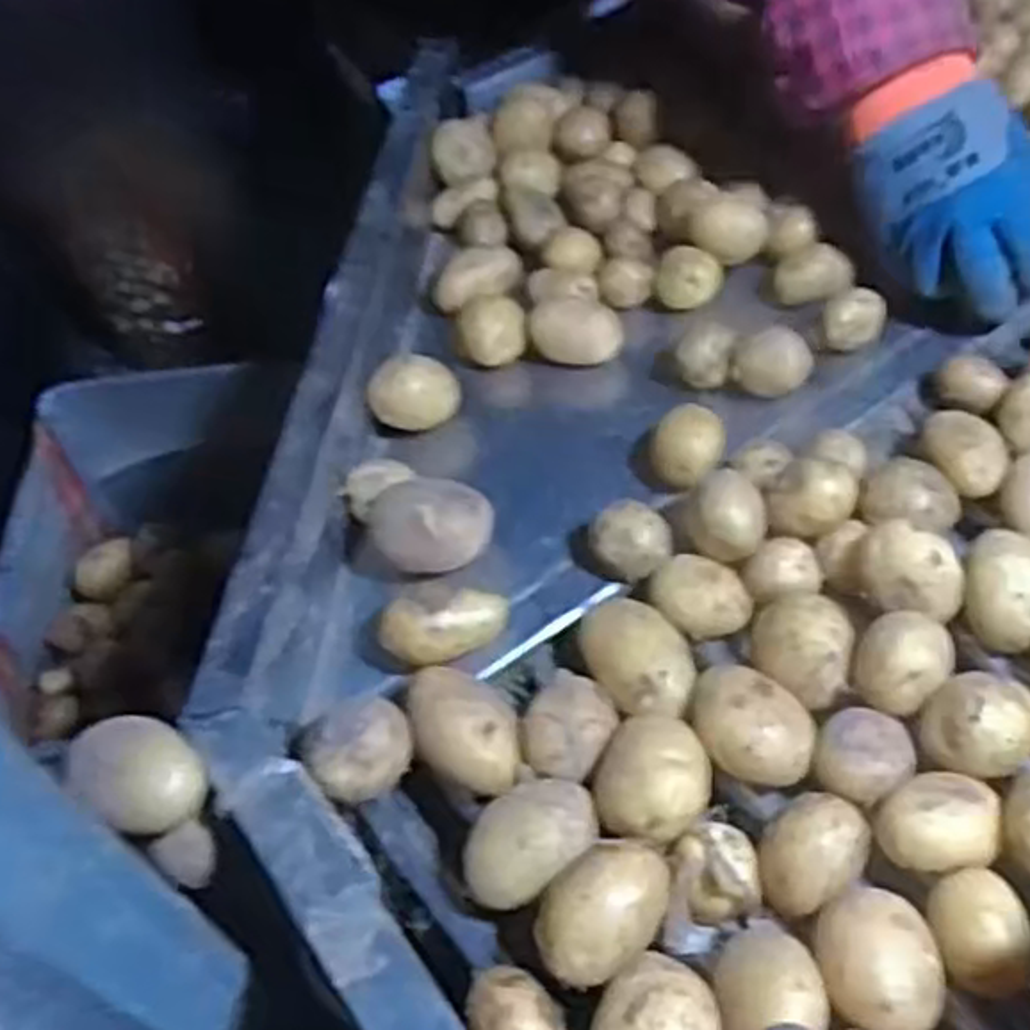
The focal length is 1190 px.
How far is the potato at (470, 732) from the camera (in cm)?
50.2
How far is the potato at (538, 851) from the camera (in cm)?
46.9
